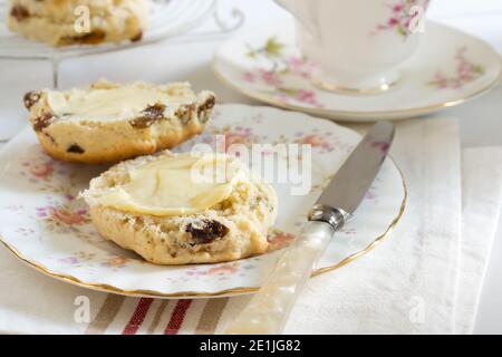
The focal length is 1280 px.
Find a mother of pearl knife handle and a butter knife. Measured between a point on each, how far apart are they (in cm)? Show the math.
Mother of pearl knife handle: pixel (283, 283), depth: about 45.4 cm
Butter knife: pixel (315, 235), depth: about 48.5 cm
Difference across the image: about 2.0 cm
Depth difference = 48.5 - 45.4 = 3.1 cm
Distance = sqrt(difference across the image^2 + depth difference^2) = sqrt(2.0^2 + 3.1^2) = 3.7 cm
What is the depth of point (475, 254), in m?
0.51
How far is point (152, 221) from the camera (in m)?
0.49
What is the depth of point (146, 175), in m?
0.52
